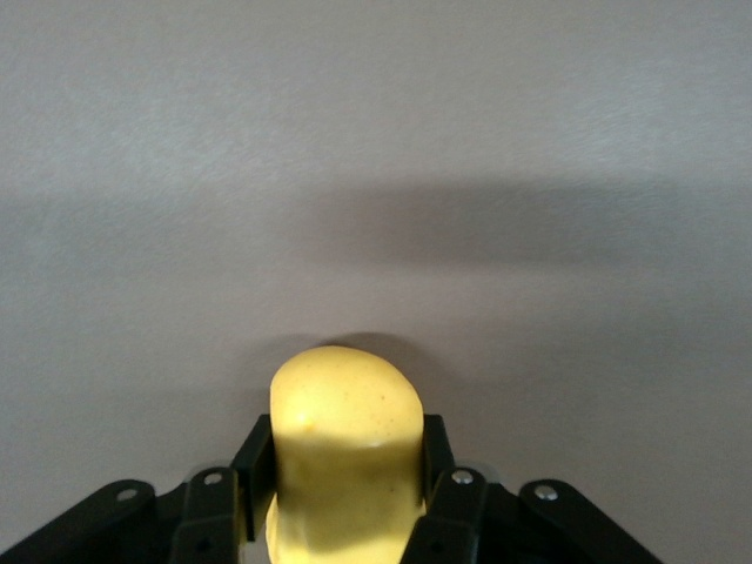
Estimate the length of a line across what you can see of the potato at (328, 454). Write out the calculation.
Physical size ~ 4.3 cm
Edges: (276, 454), (421, 454)
Size in the image = 421 - 276 = 145 px
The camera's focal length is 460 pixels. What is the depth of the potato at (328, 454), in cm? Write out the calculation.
Distance = focal length * physical size / size in the image = 460 * 4.3 / 145 = 13.6 cm
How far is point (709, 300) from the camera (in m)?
0.155
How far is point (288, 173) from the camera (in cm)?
15.1
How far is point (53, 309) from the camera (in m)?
0.161
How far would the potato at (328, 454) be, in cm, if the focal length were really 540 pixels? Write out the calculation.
Distance = focal length * physical size / size in the image = 540 * 4.3 / 145 = 16.0 cm
